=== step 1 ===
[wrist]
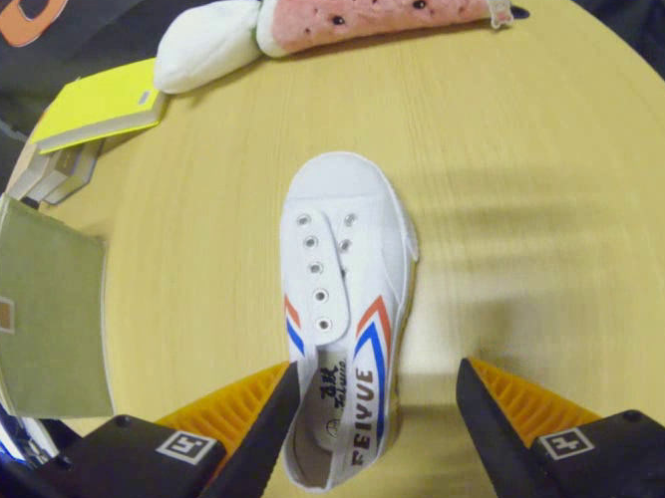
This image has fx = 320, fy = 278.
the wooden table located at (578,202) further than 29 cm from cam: no
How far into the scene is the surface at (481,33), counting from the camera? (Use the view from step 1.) roughly 26.8 cm
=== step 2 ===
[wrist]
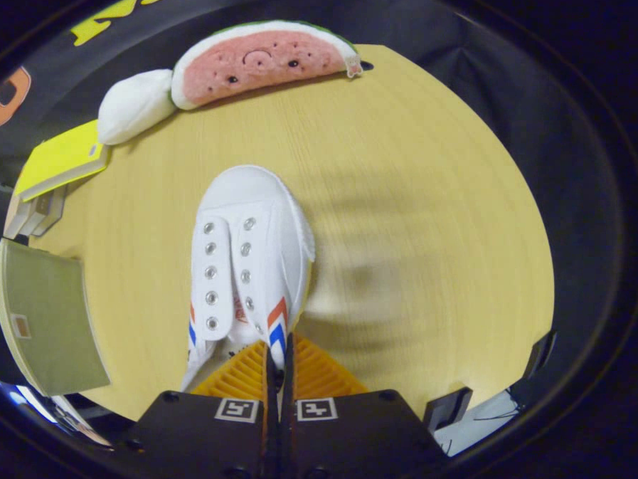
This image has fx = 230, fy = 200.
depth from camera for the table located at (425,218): roughly 22.6 cm
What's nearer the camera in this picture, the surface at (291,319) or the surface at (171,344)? the surface at (291,319)
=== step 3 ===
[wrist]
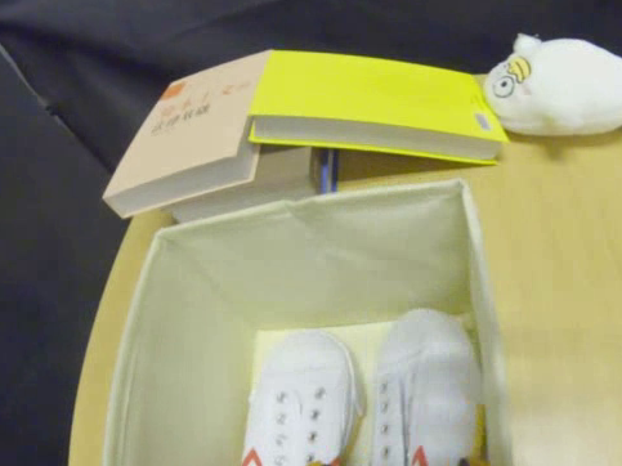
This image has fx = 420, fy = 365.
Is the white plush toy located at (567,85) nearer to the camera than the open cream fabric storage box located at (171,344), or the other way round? the open cream fabric storage box
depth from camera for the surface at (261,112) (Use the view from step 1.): roughly 32.6 cm
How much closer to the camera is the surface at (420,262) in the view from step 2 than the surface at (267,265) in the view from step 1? 3.7 cm
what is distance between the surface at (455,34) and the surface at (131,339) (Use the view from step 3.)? roughly 63.0 cm
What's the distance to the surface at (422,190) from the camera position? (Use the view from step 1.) roughly 23.2 cm
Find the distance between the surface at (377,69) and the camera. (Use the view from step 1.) roughly 29.3 cm
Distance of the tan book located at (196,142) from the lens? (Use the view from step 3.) roughly 38.4 cm
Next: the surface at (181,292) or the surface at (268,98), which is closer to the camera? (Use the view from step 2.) the surface at (181,292)
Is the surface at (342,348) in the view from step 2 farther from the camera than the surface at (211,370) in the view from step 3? no
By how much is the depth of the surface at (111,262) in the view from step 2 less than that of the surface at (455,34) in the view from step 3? 32.9 cm
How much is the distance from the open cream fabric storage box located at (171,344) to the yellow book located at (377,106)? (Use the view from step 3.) roughly 31.1 cm
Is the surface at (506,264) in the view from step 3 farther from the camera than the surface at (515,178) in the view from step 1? yes
